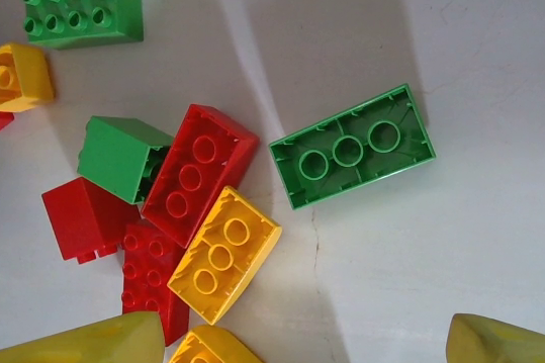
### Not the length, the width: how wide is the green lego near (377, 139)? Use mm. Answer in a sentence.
It measures about 31 mm.

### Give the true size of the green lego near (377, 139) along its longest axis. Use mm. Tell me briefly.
About 63 mm.

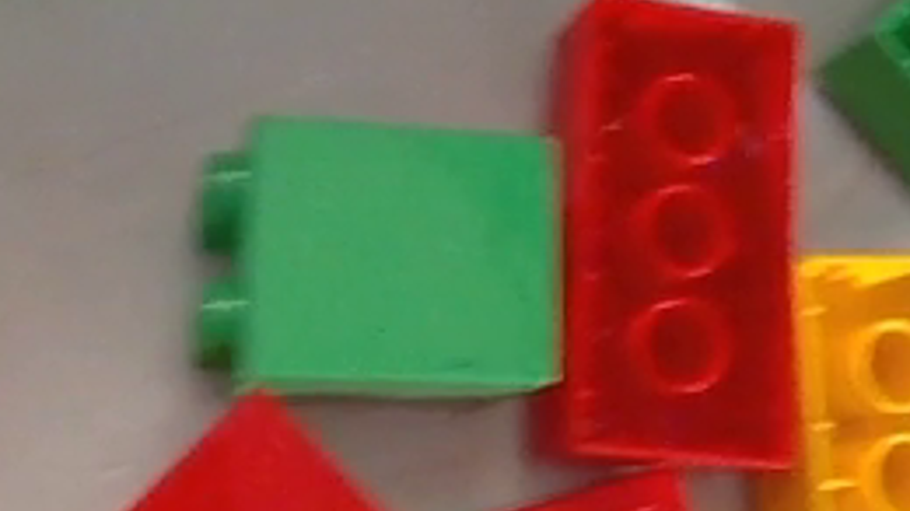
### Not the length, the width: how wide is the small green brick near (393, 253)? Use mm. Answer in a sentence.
It measures about 40 mm.

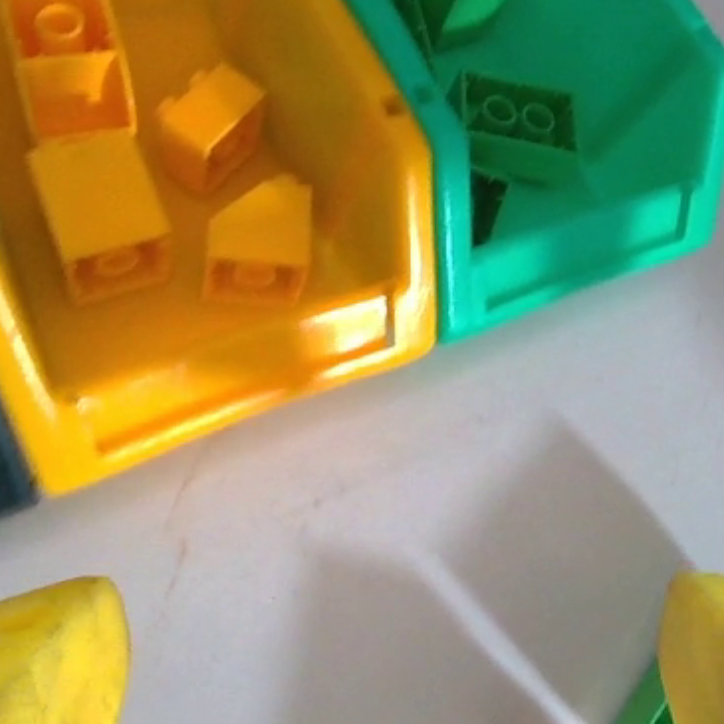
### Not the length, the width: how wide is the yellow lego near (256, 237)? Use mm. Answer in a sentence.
It measures about 31 mm.

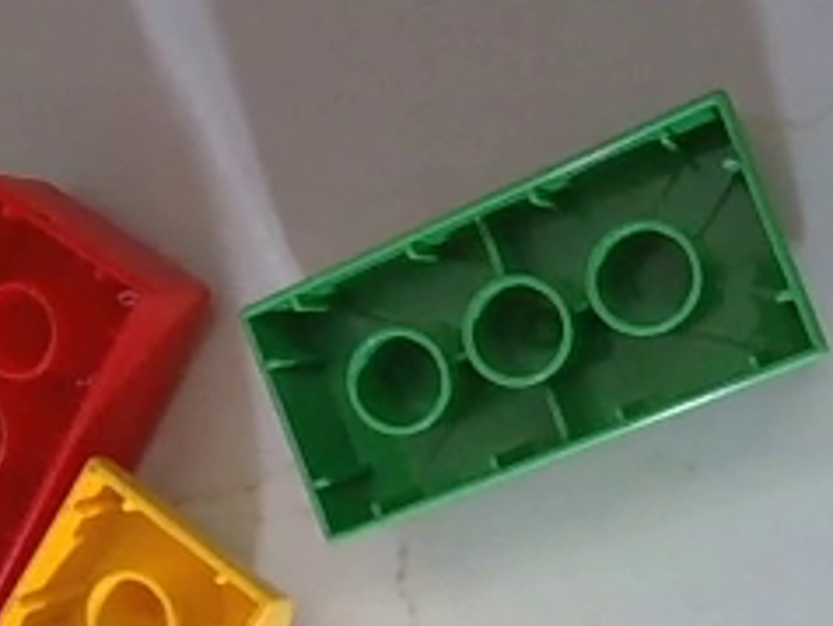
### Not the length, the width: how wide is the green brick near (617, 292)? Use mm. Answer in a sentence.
It measures about 31 mm.

